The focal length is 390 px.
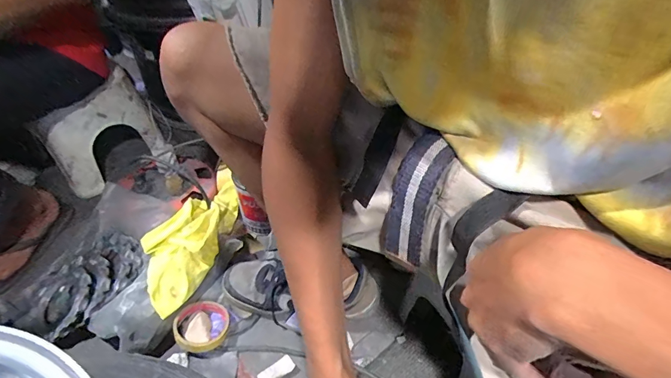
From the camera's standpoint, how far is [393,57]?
292 millimetres

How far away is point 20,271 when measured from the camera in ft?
2.324

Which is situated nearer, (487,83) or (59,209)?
(487,83)

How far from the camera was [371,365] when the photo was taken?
59.5 centimetres

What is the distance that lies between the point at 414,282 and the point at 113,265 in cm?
51.5

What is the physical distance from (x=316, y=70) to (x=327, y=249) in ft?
0.543

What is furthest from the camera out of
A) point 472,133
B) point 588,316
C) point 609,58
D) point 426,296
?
point 426,296

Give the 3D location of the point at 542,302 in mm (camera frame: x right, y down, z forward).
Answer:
(102, 56, 194)

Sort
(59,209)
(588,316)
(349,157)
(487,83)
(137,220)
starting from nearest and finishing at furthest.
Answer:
(588,316)
(487,83)
(349,157)
(137,220)
(59,209)

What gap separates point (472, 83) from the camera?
288 millimetres

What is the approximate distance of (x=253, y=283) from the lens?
26.01 inches

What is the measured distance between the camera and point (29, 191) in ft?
2.458

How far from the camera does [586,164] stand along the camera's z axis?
235 mm

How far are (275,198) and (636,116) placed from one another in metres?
0.273

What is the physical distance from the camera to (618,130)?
21.7 centimetres

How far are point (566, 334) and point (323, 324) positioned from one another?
0.226m

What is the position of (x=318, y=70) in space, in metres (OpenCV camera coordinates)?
(-0.014, -0.098, 0.326)

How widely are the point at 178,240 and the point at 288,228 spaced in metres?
0.374

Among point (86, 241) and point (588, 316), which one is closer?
point (588, 316)

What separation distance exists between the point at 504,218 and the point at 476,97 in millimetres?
92

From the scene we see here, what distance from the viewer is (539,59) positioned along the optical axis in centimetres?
23.5

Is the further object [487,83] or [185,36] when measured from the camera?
[185,36]

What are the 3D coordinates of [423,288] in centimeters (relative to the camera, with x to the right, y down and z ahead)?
(12.8, 14.5, 56.8)
